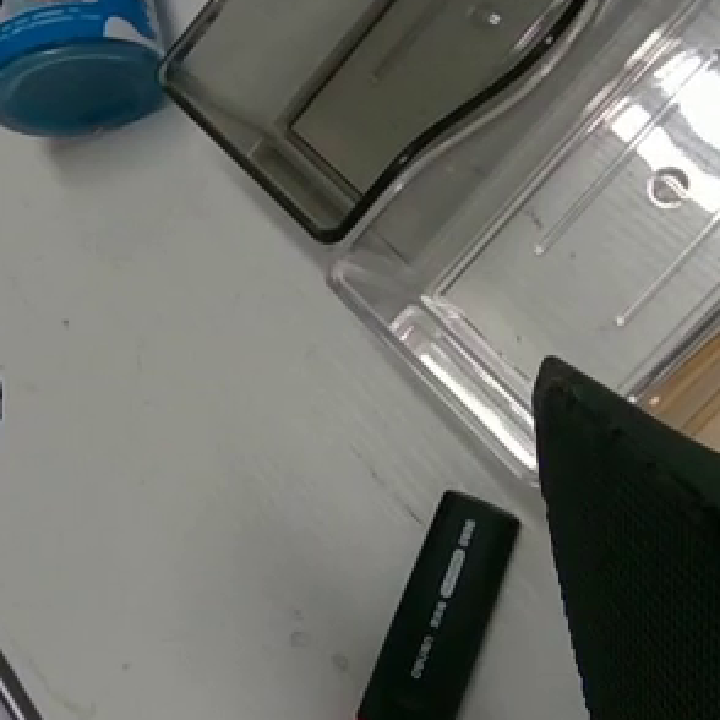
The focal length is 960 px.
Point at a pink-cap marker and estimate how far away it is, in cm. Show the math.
Position in the image: (422, 699)
Edges: (378, 658), (466, 689)
Apparent size = √((466 - 378)² + (689 - 658)²) = 93 px
Real size ≈ 2.6 cm
Depth = focal length · real size / apparent size = 960 · 2.6 / 93 = 26.8 cm
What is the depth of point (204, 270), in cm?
34.1
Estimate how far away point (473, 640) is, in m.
0.28
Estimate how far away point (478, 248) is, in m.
0.30
